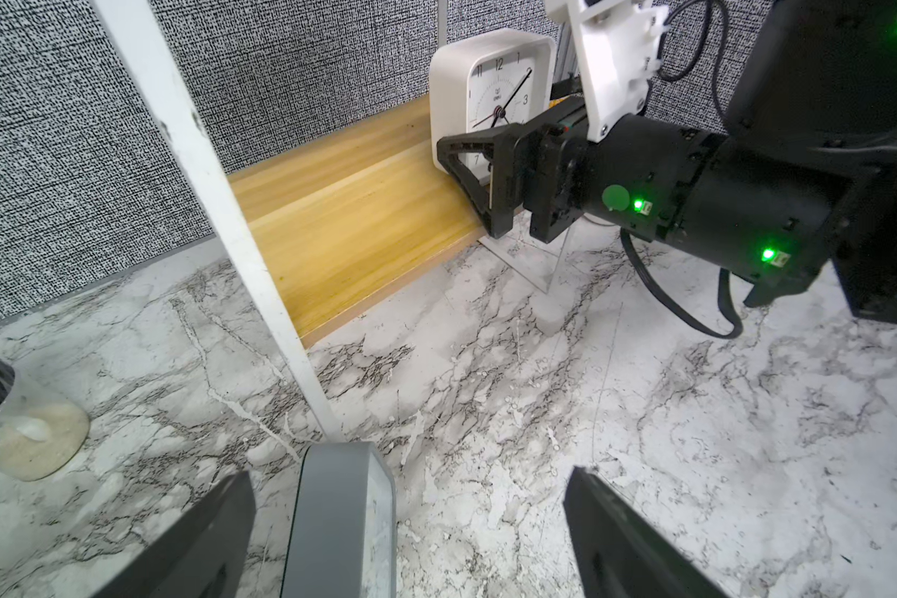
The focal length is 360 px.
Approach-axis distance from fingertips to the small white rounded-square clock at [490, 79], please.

21.3 cm.

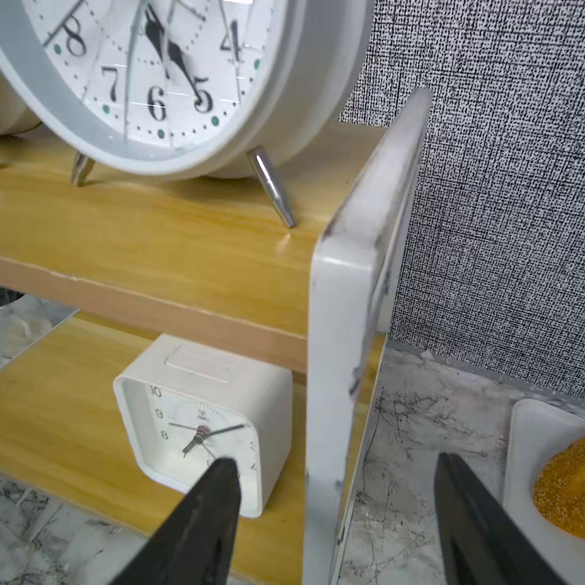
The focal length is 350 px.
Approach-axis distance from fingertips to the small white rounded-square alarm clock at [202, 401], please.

6.1 cm.

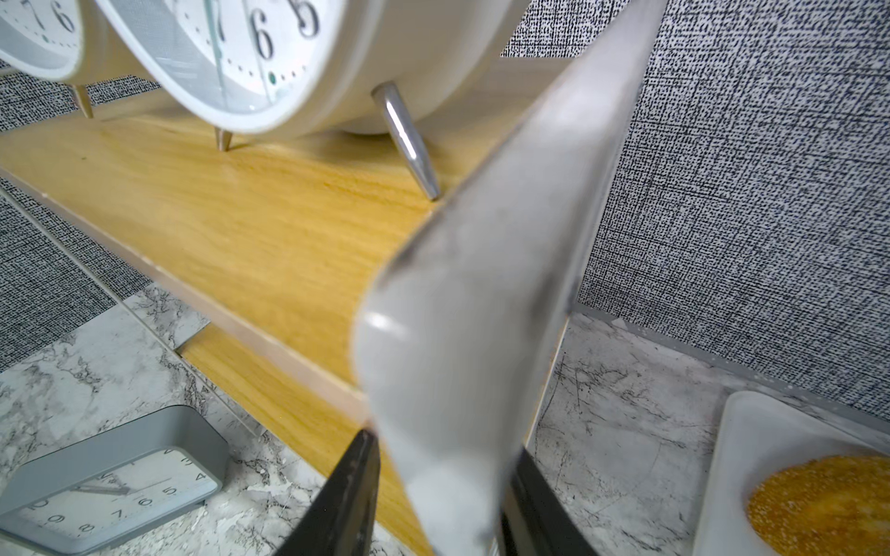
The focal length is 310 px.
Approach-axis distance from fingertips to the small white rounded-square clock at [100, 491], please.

10.3 cm.

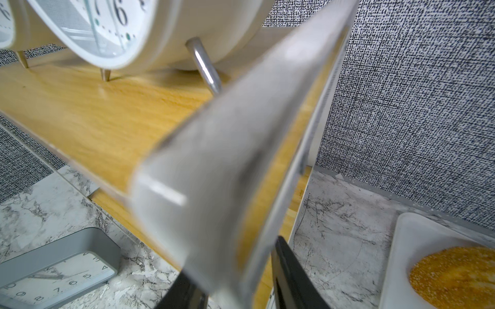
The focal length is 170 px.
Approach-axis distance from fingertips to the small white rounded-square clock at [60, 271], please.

10.4 cm.

